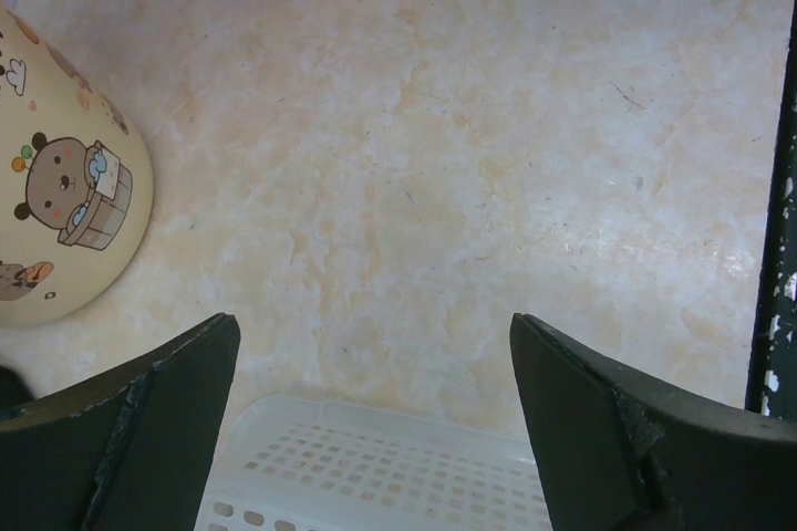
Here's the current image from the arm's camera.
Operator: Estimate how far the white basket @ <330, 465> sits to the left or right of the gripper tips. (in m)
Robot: left 0.022
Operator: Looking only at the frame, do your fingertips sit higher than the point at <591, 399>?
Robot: yes
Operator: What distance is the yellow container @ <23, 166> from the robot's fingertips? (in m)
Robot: 0.243
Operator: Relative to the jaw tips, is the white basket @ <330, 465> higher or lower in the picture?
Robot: lower
